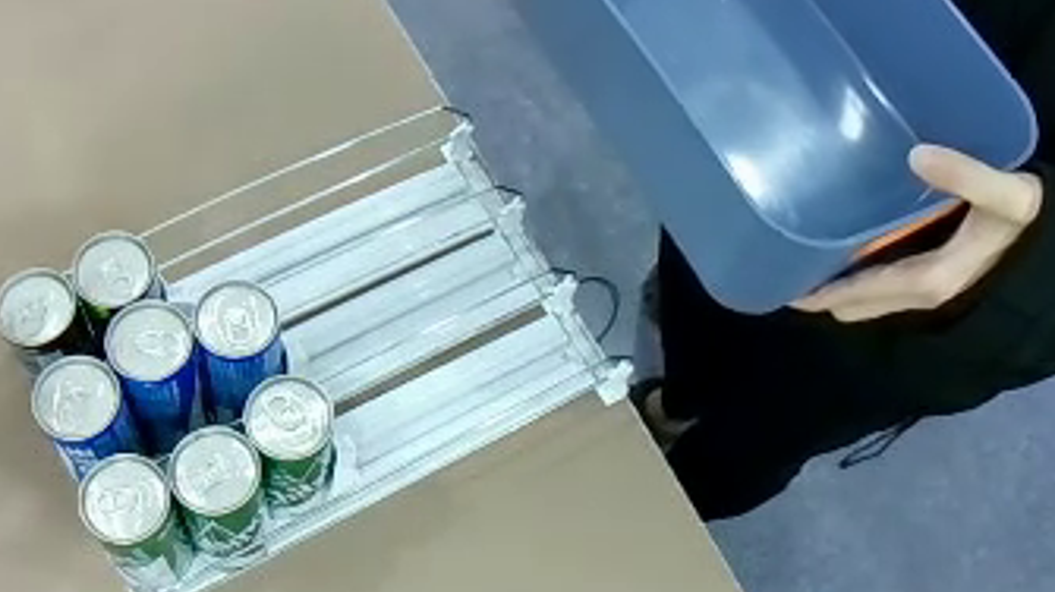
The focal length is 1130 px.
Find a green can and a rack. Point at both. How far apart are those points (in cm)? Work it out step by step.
Green can: at (212, 467), depth ≈ 61.6 cm
Rack: at (429, 316), depth ≈ 82.3 cm
Gap in the image plane ≈ 14.5 cm
Depth gap = 82.3 − 61.6 = 20.7 cm
Straight-line distance = √(gap in the image plane² + depth gap²) = √(14.5² + 20.7²) = 25.3 cm
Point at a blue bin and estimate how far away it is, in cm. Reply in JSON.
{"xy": [732, 11], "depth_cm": 68.2}
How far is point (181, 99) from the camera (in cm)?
85.7
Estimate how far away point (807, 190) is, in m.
0.640
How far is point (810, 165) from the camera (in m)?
0.646
